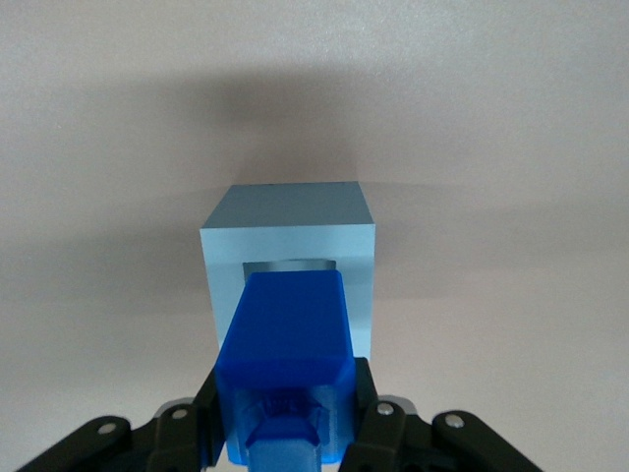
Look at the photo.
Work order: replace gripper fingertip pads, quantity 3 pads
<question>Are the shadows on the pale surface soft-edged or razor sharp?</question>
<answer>Soft-edged</answer>
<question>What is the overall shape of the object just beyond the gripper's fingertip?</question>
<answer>It is a boxy block with flat faces and straight edges.</answer>
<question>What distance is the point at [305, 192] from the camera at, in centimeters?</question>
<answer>24.7 cm</answer>
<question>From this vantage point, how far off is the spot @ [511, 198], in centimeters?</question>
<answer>27.2 cm</answer>
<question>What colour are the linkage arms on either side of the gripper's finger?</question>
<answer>Black</answer>
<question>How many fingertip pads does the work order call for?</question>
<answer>The work order calls for 3 pads.</answer>
